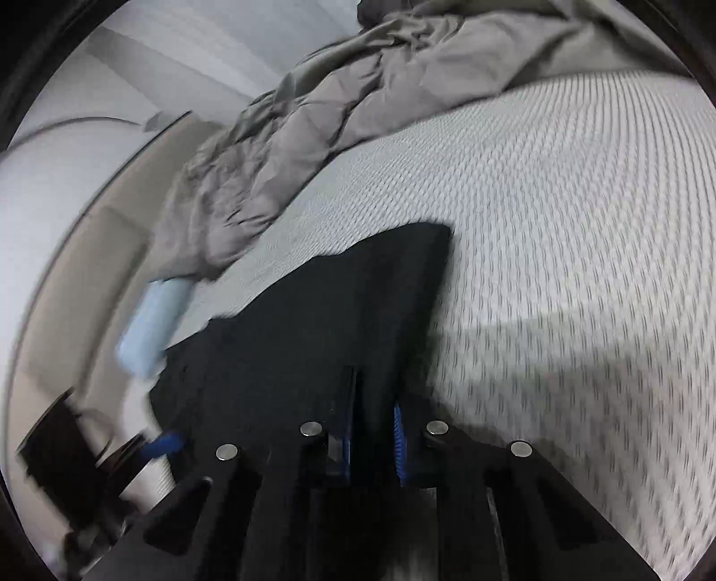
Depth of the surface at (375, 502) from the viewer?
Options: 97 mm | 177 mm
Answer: 97 mm
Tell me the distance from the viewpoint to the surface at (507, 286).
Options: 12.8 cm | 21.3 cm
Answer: 12.8 cm
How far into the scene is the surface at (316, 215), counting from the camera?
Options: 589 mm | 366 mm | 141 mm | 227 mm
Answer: 366 mm
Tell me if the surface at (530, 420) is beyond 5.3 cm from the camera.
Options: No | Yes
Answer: Yes
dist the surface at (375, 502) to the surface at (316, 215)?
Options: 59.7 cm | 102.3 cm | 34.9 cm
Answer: 34.9 cm
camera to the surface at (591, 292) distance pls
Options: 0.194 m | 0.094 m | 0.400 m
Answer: 0.094 m
